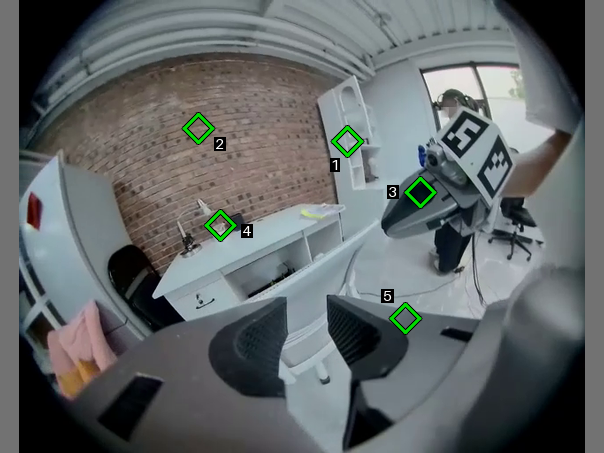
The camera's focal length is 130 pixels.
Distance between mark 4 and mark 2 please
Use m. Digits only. 0.821
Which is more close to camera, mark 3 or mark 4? mark 3
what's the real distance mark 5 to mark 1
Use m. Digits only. 1.603
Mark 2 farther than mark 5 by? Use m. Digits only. 0.705
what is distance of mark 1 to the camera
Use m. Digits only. 1.263
